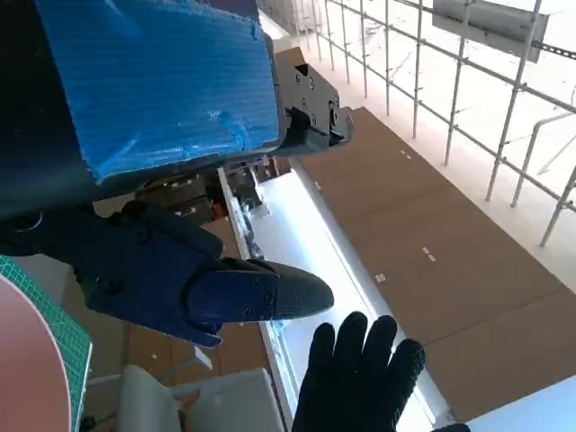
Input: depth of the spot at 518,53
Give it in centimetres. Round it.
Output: I'd say 261 cm.
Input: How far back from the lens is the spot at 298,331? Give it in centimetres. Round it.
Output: Depth: 235 cm.
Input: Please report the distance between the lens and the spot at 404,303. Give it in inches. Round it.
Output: About 79 in from the camera.
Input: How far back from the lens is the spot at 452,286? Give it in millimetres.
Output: The spot at 452,286 sits about 2003 mm away.
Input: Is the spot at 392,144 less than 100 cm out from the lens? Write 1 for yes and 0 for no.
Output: 0
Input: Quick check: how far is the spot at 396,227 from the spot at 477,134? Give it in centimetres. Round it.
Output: Close to 148 cm.
